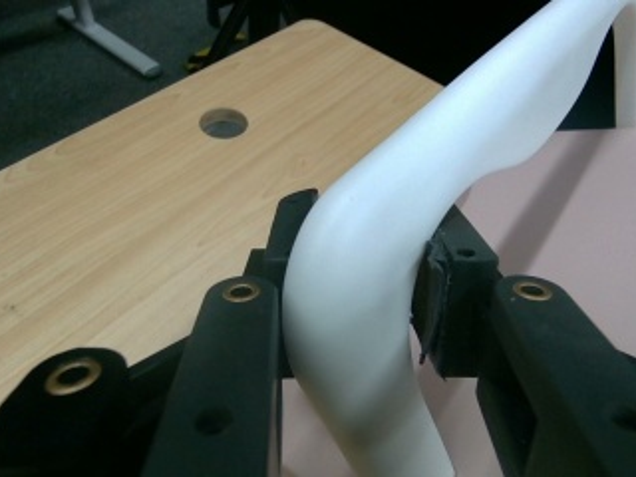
Q1. How far back from the white handle at (360, 289) is the surface at (179, 205) along the optical axis?
A1. Around 29.9 centimetres

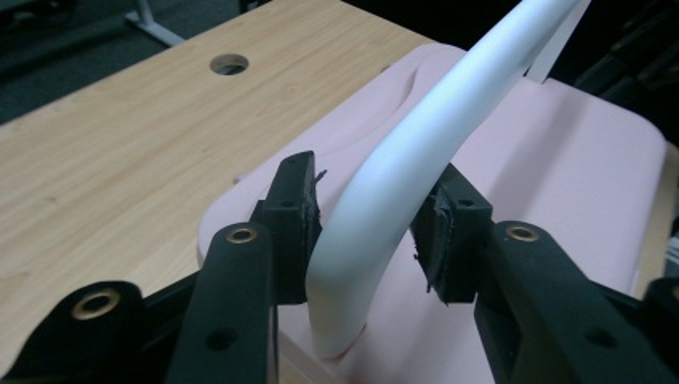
Q2. How far back from the surface at (276, 215) is the surface at (34, 120) along the optical axis?
A2. Around 28.6 centimetres

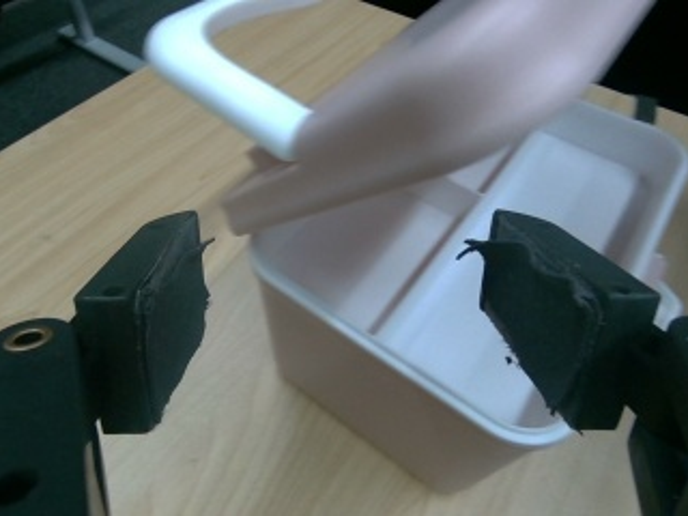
Q3. How far back from the surface at (203, 61) is the surface at (233, 265) along the optical axis?
A3. Around 21.3 centimetres

